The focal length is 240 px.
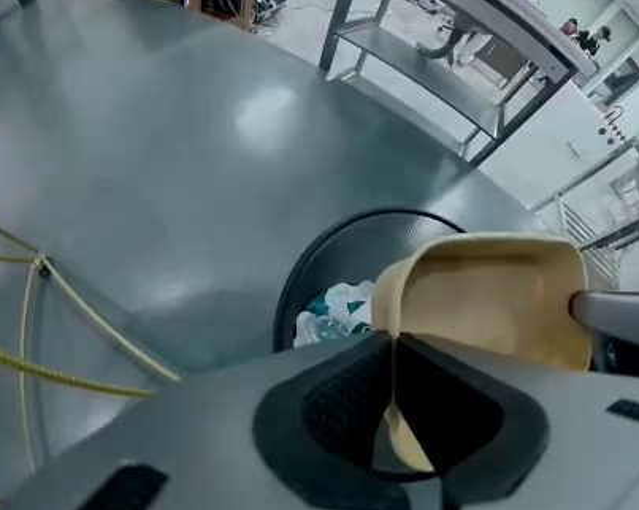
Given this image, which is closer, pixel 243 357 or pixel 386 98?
pixel 243 357

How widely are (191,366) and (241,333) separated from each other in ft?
0.335

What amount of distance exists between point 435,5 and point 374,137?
4.550 meters

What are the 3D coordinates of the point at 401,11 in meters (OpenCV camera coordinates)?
(0.824, -3.109, 2.013)

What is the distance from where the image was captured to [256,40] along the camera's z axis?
2.247 feet

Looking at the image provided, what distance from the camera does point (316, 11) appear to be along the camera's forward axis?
4.833 feet

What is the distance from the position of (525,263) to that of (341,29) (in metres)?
0.867

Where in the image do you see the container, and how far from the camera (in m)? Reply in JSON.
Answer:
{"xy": [497, 304], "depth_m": 0.151}

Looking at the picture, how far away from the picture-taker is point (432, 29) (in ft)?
6.611

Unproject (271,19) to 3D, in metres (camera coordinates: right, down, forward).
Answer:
(-0.462, -1.615, 1.275)

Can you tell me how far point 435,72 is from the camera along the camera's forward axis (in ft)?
2.066

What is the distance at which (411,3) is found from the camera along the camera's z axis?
234.8 cm

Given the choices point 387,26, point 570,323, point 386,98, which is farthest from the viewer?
point 387,26

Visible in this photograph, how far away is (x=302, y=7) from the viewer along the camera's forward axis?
146.1 centimetres

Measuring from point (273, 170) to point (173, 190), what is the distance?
212 millimetres

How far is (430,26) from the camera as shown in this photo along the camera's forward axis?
2054mm

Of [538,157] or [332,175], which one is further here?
[538,157]

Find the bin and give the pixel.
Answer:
(336,257)

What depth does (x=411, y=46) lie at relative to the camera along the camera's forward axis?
2.220ft
